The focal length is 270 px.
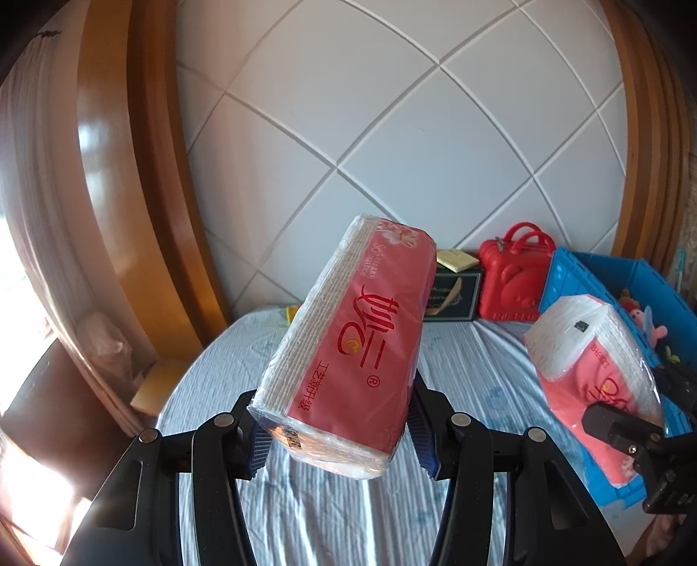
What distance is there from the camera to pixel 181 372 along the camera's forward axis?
92.3 cm

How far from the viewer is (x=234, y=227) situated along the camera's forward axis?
0.802m

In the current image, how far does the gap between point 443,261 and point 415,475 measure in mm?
534

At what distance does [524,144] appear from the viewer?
565 millimetres

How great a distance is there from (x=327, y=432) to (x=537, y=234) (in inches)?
30.76

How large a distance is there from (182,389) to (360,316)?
0.748 metres

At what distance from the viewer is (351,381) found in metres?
0.079

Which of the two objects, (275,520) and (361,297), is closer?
(361,297)

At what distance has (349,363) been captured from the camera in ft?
0.270

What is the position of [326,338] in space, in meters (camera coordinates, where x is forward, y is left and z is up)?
(0.088, 0.006, -0.013)

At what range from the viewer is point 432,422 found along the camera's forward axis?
0.255 feet

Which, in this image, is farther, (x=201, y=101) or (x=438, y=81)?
(x=201, y=101)

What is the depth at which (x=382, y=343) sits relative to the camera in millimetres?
88

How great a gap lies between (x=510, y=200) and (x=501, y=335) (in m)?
0.416

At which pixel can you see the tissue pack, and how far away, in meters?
(348, 348), 0.086 meters

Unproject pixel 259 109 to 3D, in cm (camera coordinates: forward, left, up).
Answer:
(59.0, 23.7, 52.9)

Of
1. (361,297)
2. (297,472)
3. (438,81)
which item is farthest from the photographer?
(438,81)

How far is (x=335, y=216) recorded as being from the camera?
0.765 meters
